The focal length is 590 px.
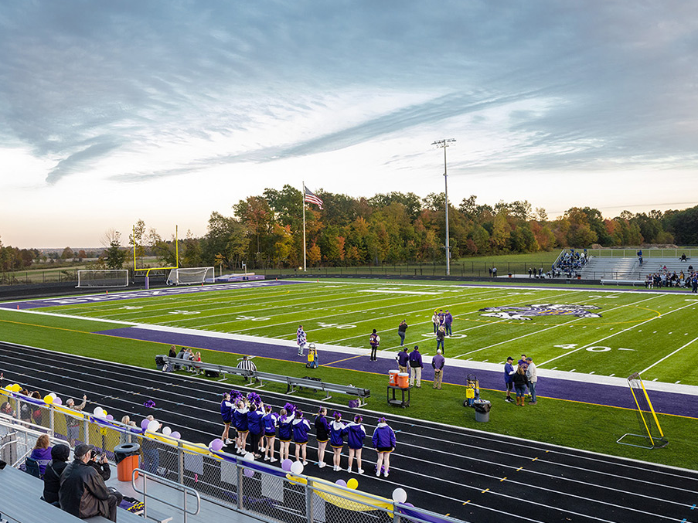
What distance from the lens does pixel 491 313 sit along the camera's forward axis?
36.3 meters

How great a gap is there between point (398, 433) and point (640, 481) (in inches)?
198

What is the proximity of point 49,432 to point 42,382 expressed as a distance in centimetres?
1122

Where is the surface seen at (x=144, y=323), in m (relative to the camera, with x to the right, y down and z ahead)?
(-12.08, 3.67, 33.91)

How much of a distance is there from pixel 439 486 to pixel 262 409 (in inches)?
160

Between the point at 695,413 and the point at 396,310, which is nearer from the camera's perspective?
the point at 695,413

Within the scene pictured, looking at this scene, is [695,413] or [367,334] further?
[367,334]

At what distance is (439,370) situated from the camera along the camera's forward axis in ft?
60.3

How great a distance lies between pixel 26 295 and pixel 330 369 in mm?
44330

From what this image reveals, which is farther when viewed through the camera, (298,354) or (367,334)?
(367,334)

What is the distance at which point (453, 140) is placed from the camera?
212 ft

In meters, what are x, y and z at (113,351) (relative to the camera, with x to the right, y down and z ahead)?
(-10.19, 3.92, 24.67)

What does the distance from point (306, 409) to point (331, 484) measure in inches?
387

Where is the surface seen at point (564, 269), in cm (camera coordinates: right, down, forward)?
(2450, 103, 6904)

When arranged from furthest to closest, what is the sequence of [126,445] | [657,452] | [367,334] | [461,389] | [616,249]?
[616,249] > [367,334] > [461,389] > [657,452] > [126,445]

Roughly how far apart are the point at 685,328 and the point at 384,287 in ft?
98.2

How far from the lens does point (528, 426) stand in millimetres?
14792

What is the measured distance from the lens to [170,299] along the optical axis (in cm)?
4788

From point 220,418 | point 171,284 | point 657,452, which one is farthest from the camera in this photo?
point 171,284

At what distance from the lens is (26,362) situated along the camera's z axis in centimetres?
2231

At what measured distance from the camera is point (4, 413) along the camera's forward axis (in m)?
11.1

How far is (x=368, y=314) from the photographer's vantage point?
119 ft

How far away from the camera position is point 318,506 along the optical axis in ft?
26.2
